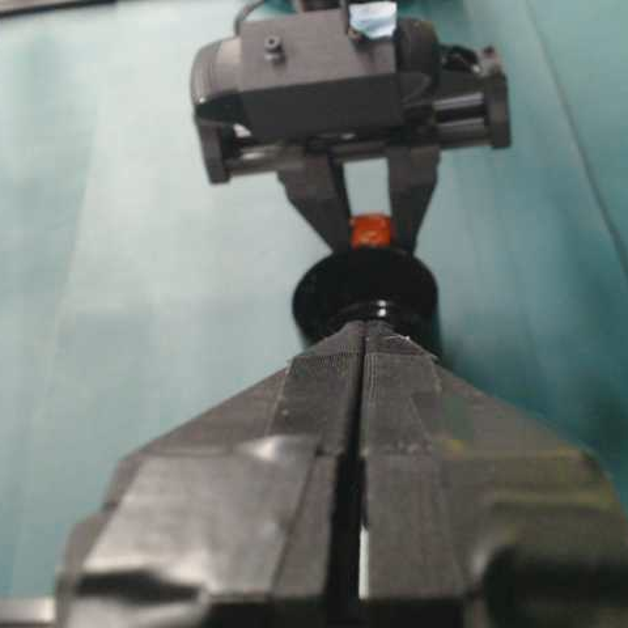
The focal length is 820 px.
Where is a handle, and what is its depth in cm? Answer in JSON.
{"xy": [370, 232], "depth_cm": 42.5}
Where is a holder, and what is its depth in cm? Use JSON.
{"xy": [365, 293], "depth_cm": 43.4}
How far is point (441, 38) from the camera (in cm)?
67.9
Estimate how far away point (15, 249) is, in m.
0.547
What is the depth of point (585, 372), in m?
0.440
